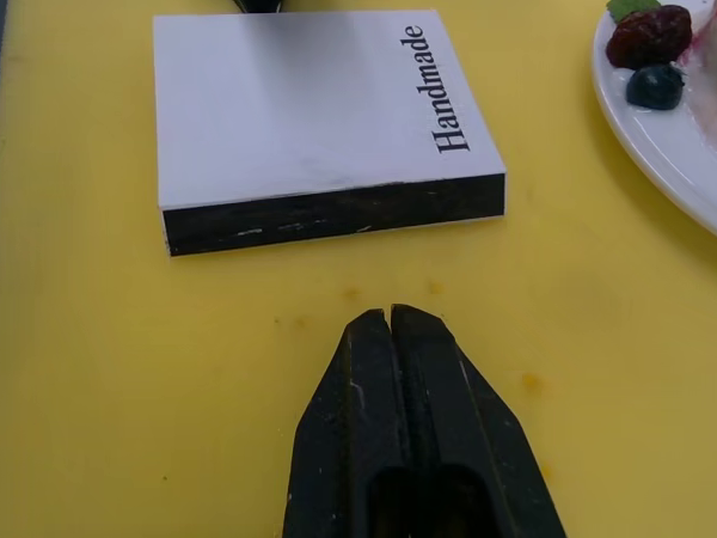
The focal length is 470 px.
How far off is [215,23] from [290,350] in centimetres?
9.9

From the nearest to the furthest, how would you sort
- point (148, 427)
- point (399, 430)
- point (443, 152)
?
point (399, 430), point (148, 427), point (443, 152)

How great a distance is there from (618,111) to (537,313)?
0.214ft

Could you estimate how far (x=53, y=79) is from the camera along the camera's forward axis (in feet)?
0.43

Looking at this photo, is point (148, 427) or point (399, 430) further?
point (148, 427)

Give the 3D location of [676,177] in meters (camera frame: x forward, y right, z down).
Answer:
(0.129, 0.088, -0.025)

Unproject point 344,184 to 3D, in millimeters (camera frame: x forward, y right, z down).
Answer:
(116, -3, -21)

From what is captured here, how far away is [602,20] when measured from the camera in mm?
150

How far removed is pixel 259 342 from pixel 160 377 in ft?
0.07

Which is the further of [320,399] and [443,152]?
[443,152]

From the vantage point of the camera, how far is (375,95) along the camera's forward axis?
13.5 centimetres

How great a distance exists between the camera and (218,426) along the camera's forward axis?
99 mm

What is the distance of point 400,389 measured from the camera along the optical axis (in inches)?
2.77

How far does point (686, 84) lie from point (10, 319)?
0.19 metres

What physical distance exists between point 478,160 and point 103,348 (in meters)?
0.10

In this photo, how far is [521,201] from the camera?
0.14 meters

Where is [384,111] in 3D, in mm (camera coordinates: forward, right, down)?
(132, 7, -44)

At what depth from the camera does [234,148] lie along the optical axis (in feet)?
0.39

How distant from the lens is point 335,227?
0.12m

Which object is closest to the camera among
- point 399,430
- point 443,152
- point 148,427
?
point 399,430

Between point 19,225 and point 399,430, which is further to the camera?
point 19,225

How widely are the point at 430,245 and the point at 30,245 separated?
0.330ft

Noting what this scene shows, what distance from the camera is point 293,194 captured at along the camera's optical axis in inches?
4.43
